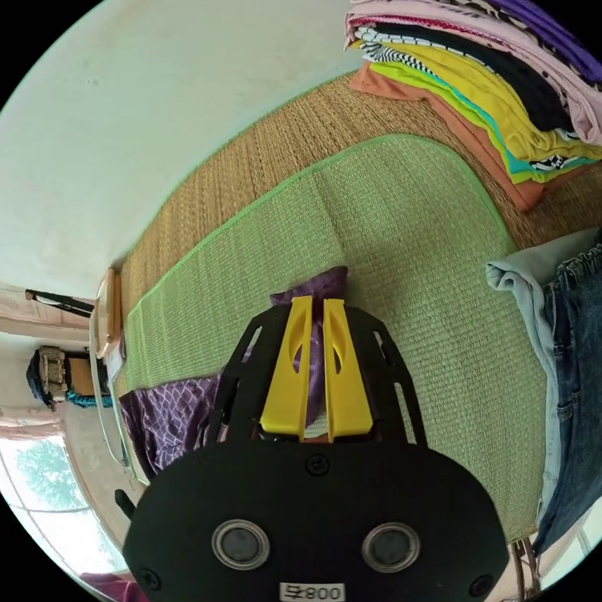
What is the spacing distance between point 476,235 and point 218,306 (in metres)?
0.39

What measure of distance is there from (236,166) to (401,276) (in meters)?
0.39

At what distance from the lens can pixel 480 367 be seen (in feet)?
0.52

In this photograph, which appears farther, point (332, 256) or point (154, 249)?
point (154, 249)

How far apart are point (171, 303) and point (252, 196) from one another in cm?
29.7

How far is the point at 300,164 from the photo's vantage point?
11.85 inches

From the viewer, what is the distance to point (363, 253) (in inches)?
9.38

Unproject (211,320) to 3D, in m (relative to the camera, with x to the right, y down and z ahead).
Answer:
(-0.162, 0.035, 0.358)

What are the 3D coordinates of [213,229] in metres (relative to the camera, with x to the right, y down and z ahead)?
(-0.175, -0.141, 0.384)

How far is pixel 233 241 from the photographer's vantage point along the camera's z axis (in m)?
0.35

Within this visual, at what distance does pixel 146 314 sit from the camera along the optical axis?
506 mm

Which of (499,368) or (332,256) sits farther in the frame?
(332,256)

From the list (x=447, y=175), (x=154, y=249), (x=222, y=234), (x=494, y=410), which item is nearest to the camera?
(x=494, y=410)

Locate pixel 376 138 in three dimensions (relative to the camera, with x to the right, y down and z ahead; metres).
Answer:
(0.106, -0.243, 0.243)

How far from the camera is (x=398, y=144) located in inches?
8.95

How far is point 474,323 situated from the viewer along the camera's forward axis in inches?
6.68

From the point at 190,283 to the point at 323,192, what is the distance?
31.0cm

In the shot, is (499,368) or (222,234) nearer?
(499,368)

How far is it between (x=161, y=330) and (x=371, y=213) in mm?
513

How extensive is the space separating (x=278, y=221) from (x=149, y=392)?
1.821 feet

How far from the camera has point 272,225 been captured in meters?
0.31

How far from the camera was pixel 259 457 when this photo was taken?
0.150ft

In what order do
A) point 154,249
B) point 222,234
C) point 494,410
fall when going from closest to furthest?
point 494,410 < point 222,234 < point 154,249
